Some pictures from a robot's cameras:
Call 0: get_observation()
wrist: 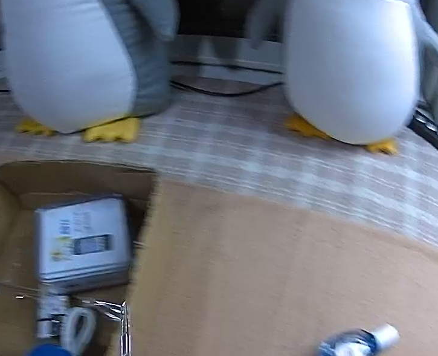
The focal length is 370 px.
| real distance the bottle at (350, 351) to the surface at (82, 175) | 9.0 in |
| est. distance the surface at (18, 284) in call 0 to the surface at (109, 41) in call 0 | 9.1 in |
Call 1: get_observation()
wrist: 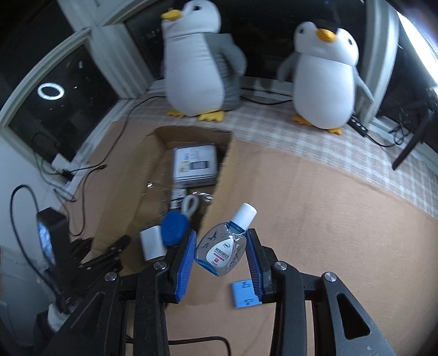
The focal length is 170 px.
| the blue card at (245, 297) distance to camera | 7.3 in |
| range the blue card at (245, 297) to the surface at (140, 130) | 17.6 in |
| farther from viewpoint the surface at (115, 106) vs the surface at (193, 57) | the surface at (115, 106) |
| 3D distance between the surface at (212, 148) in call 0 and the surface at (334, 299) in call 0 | 6.8 in |
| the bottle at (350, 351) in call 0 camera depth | 8.3 in |
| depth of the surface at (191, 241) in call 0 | 11.3 in |
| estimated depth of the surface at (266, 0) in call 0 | 11.8 in |
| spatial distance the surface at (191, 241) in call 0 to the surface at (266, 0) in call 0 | 8.5 in |
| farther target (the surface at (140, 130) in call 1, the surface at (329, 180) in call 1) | the surface at (140, 130) in call 1 |
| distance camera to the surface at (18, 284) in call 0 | 10.5 in |
